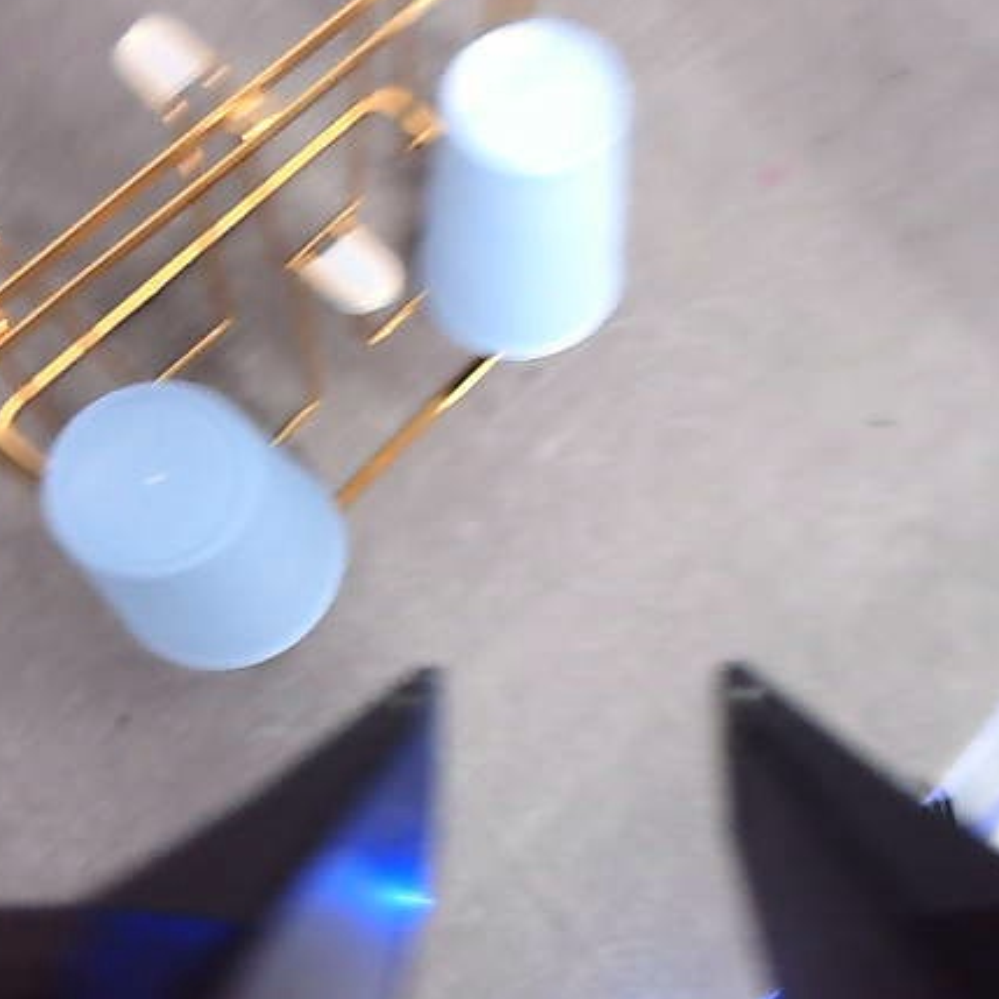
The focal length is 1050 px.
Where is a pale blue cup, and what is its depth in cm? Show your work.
Position in the image: (206, 536)
Edges: (110, 604), (268, 445)
Size in pixels = sqrt((268 - 110)**2 + (604 - 445)**2) = 224 px
Actual size ~ 6.3 cm
Distance = focal length * actual size / size in pixels = 1050 * 6.3 / 224 = 29.5 cm
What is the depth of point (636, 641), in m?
0.45
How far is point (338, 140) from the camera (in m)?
0.49
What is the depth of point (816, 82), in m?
0.54
